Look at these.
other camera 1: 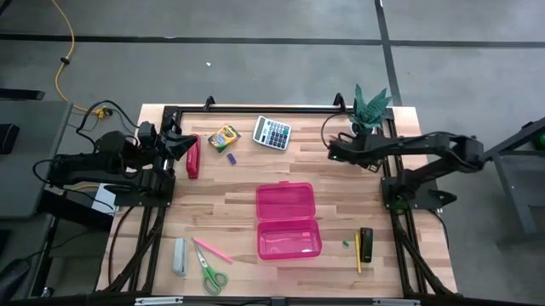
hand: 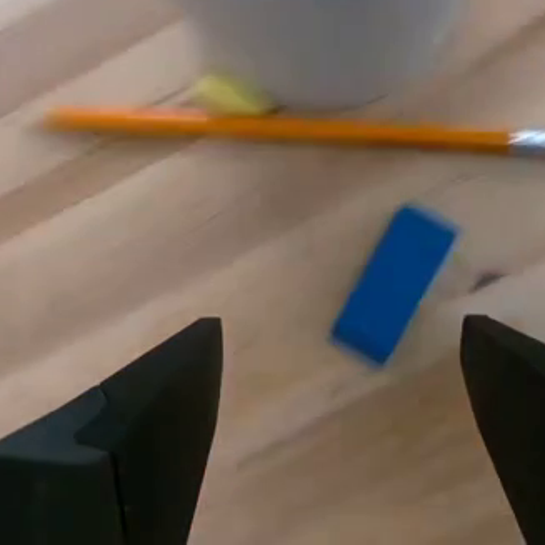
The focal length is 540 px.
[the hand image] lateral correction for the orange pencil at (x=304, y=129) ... 0.9 centimetres left
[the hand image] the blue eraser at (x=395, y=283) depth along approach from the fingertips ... 5.7 centimetres
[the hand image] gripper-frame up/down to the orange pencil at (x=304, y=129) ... 2.9 centimetres up
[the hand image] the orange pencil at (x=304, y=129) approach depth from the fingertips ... 8.1 centimetres
